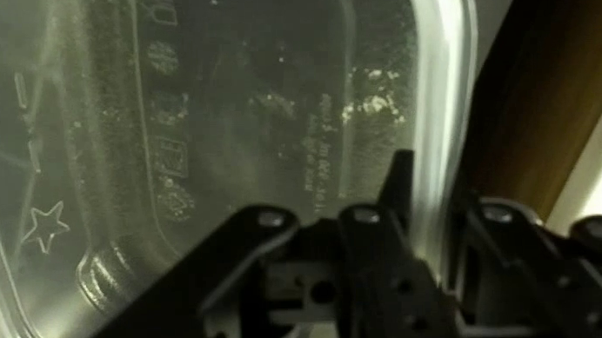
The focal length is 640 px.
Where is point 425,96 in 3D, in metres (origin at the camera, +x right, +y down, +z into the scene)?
(0.028, -0.016, 0.140)

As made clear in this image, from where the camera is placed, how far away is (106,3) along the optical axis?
21.2 centimetres

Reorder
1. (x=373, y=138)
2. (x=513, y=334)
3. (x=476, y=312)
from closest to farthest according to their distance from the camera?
(x=513, y=334)
(x=476, y=312)
(x=373, y=138)

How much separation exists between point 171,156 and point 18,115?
5.6cm

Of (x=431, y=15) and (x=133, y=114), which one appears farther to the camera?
(x=133, y=114)

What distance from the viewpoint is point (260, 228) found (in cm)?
12.2

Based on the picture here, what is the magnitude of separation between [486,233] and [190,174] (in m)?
0.14

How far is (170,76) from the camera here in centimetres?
22.5

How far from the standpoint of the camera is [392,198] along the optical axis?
0.456 ft

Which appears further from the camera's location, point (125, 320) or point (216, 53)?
point (216, 53)

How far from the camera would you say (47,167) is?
0.23 m

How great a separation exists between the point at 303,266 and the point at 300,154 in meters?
0.11

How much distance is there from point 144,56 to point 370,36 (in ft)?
0.27

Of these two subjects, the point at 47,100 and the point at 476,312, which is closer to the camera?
the point at 476,312

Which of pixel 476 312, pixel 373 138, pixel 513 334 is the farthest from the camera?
pixel 373 138

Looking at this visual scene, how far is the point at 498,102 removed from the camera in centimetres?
22.2

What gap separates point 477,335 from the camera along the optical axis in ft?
0.32

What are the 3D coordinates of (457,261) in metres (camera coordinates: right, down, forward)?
(0.034, 0.020, 0.140)

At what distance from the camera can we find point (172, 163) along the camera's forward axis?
9.61 inches

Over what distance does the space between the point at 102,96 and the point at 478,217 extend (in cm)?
15.2

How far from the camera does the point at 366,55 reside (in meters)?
0.19

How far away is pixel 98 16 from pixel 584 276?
17.4 centimetres

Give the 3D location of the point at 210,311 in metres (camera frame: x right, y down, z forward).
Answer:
(-0.014, 0.022, 0.100)
